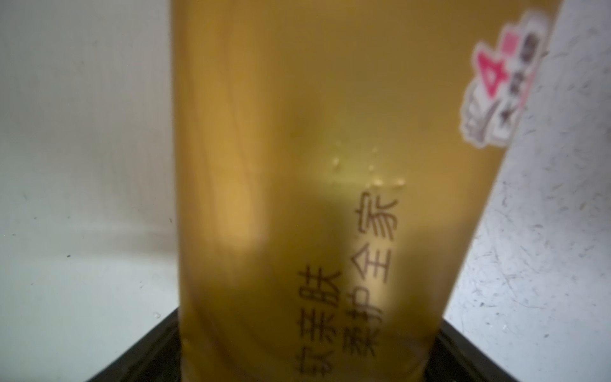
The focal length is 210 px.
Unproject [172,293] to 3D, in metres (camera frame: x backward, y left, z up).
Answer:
(-0.128, 0.079, -0.058)

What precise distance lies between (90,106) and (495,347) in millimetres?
320

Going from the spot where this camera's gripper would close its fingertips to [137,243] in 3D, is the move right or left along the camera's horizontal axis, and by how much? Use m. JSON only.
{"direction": "left", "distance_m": 0.091}

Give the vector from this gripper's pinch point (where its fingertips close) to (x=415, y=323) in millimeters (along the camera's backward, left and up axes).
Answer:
(25, -37, 9)

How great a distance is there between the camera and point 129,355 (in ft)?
0.209

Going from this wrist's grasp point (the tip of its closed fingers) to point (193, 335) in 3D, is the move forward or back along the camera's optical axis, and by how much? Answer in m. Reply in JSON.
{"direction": "back", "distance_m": 0.025}

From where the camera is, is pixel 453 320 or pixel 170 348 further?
pixel 453 320

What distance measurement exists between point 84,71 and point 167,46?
0.037 m

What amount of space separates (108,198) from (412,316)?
144mm

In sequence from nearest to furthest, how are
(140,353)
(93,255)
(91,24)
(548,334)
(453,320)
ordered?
1. (140,353)
2. (91,24)
3. (93,255)
4. (453,320)
5. (548,334)

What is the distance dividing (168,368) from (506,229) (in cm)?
20.7

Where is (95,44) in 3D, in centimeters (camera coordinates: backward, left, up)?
(-9.0, 8.8, 5.8)

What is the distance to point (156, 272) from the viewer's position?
4.83 inches

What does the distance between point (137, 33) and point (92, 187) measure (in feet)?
0.233

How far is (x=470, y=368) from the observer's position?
0.061 m

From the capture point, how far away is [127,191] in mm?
108

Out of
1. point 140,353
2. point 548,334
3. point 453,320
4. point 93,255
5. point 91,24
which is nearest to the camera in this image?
point 140,353

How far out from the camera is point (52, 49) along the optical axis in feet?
0.289

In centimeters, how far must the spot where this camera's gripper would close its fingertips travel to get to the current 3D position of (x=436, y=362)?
5.1

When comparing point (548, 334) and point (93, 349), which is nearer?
point (93, 349)

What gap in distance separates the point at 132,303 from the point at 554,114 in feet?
0.910

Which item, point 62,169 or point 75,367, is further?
point 75,367

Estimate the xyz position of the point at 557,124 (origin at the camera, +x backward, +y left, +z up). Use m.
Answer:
(-0.133, -0.159, 0.039)

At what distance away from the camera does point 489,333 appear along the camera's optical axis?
0.584 ft

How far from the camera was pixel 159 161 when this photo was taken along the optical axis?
10.6 cm

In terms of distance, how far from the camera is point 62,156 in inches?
3.91

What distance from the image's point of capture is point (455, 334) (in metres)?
0.074
